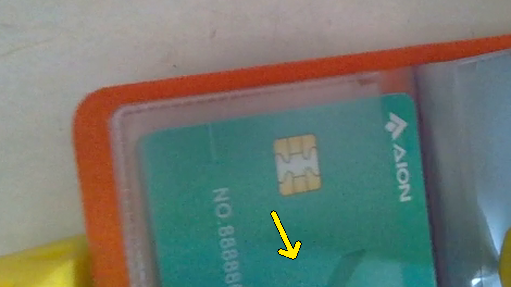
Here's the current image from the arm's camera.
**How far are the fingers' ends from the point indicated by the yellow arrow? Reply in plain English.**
The point indicated by the yellow arrow is 1.6cm away.

